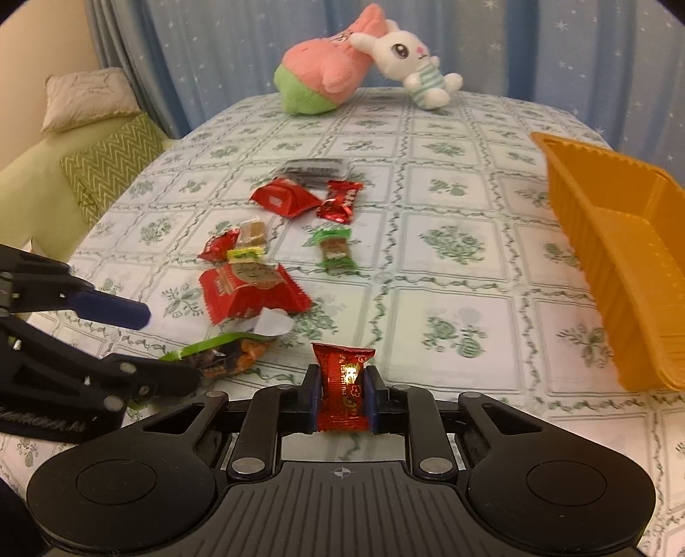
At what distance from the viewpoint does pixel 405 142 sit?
1.202ft

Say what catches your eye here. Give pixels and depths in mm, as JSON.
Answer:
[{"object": "green-wrapped candy", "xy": [336, 251], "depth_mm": 229}, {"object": "orange plastic tray", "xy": [600, 266], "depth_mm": 165}, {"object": "red foil candy", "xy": [345, 386], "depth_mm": 131}]

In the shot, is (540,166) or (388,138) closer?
(540,166)

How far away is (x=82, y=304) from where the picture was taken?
0.14 meters

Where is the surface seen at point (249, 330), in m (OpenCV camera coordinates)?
(-0.051, 0.019, 0.176)

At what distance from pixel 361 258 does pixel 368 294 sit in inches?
1.46

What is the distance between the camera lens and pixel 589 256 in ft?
0.61

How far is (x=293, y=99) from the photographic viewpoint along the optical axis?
43.7 cm

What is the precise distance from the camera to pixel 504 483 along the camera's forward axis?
0.05 metres

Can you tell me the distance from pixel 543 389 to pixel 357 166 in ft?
0.93

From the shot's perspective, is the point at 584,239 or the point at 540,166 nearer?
the point at 584,239

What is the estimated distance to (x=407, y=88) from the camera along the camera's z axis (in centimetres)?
43.0

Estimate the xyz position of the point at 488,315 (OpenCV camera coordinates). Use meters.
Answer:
(0.096, 0.012, 0.194)

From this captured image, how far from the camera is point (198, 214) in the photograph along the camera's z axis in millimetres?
313

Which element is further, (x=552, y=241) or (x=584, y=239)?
(x=552, y=241)

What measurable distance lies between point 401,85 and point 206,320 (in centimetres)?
66.5

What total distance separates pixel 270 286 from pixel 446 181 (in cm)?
21.8

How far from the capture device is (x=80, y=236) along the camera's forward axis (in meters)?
0.92
